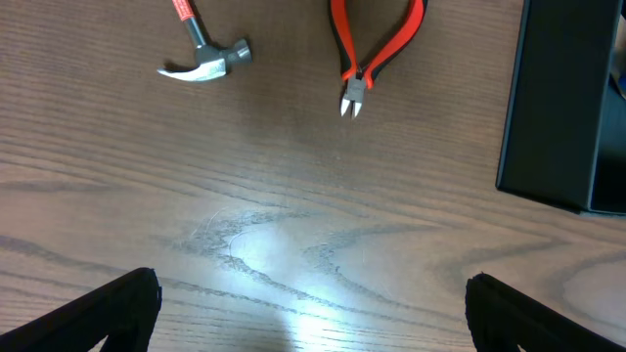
* **the small hammer distance (gripper tips):** 186 millimeters
* **the red-handled pliers along-axis offset from the gripper tips:** 173 millimeters
* **lateral and vertical fingertip move to the red-handled pliers:** 33 millimeters to the right; 34 millimeters up
